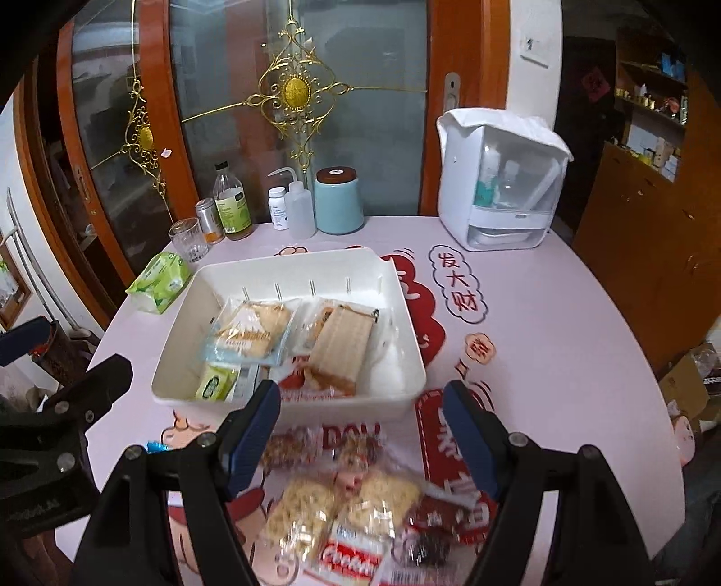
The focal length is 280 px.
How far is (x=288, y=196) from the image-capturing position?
0.532 meters

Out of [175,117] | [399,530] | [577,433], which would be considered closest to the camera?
[399,530]

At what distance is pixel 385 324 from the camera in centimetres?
38.0

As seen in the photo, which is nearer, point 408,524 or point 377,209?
point 408,524

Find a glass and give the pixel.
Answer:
(187, 238)

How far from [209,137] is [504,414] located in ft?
2.663

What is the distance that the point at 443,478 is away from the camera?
0.849ft

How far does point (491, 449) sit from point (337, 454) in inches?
9.03

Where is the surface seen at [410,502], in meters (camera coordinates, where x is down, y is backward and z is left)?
(0.188, -0.219, -0.048)

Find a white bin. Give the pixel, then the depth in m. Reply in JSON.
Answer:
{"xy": [180, 355], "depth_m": 0.309}

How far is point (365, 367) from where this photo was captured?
360 millimetres

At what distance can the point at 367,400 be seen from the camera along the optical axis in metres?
0.246

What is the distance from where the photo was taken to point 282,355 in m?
0.347

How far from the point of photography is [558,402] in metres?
0.307

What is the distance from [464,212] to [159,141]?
748mm

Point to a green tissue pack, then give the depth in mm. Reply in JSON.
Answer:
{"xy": [160, 281], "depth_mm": 454}

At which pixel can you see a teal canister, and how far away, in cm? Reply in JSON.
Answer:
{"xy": [338, 203], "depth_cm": 54.2}

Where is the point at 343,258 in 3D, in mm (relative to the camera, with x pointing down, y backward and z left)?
(-79, -414, 27)

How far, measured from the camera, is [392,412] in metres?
0.285

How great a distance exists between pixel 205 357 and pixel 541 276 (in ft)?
2.118

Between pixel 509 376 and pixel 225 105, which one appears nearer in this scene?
pixel 509 376

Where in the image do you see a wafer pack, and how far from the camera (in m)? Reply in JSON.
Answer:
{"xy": [342, 342], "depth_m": 0.321}

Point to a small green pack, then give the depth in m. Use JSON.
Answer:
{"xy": [216, 383], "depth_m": 0.325}
